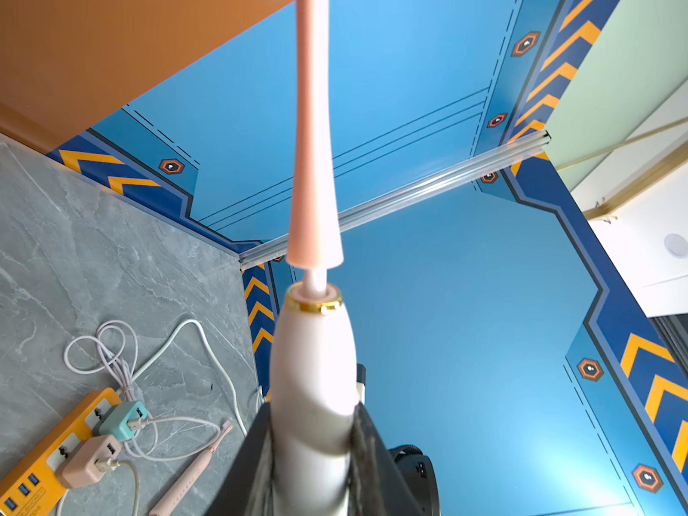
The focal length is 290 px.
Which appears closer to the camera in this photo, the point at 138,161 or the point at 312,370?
the point at 312,370

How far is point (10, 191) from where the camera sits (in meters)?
0.339

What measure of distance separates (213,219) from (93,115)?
13.79 inches

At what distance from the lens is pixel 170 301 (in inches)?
21.97

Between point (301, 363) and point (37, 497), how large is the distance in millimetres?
414

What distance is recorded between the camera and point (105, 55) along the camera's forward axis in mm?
333

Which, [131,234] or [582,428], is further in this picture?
[582,428]

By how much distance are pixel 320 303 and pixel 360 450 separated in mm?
36

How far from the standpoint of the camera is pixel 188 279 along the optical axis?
636mm

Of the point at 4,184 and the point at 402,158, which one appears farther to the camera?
the point at 402,158

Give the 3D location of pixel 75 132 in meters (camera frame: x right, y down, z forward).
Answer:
(-0.418, -0.183, 0.402)

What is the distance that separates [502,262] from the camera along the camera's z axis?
2.638 feet

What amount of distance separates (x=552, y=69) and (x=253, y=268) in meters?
0.882

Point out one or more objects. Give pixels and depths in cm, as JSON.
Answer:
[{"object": "orange power strip", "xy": [34, 470], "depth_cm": 27.0}, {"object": "pink toothbrush", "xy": [191, 474], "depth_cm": 46.8}]

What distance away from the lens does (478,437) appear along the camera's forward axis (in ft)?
2.384

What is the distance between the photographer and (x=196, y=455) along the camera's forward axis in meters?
0.513

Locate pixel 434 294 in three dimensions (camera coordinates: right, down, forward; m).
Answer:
(0.241, 0.092, 0.823)

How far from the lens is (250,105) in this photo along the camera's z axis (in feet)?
1.546
